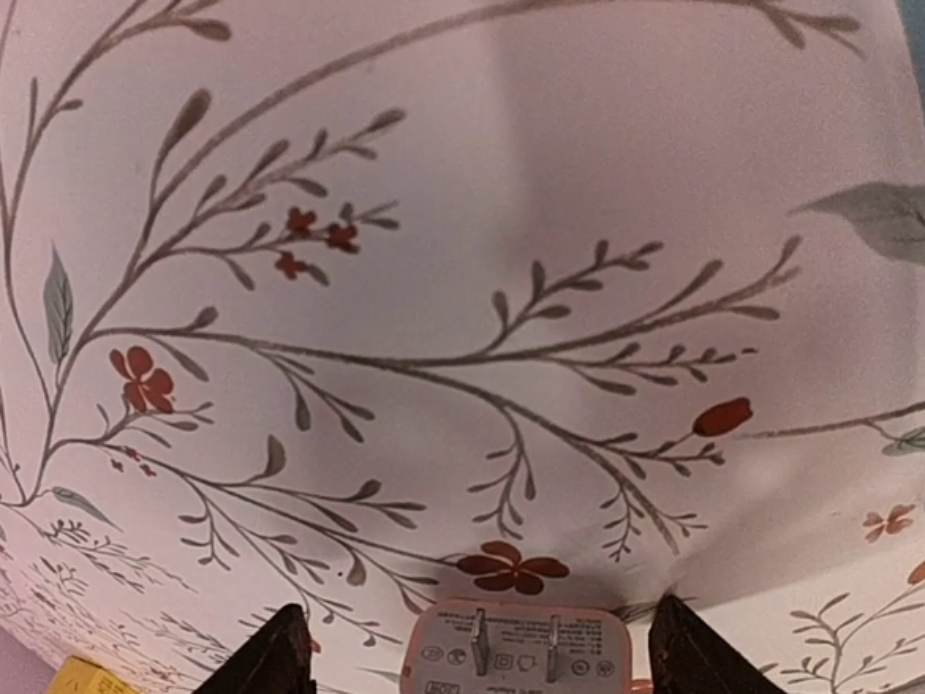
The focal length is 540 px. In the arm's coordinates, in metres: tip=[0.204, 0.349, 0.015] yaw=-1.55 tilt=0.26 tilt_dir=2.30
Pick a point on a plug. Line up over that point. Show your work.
Plug: at (494, 669)
Spot straight below the gripper: (480, 632)
Error right in the image: about 0.004 m
Error up in the image: about 0.000 m
Image right, in the arm's axes = (cos(yaw), sin(yaw)) = (cos(-1.55), sin(-1.55)) = (0.021, -1.000)
Image up, in the arm's axes = (-sin(yaw), cos(yaw)) = (1.000, 0.021)
Move = error right * image right + error up * image up = 0.004 * (0.021, -1.000) + 0.000 * (1.000, 0.021) = (0.000, -0.004) m
Goal = tip + move = (0.204, 0.349) + (0.000, -0.004) = (0.204, 0.345) m
Length of the move = sqrt(0.000^2 + (-0.004)^2) = 0.004 m
Lined up before the move (within 0.02 m)? 0.004 < 0.02, so yes
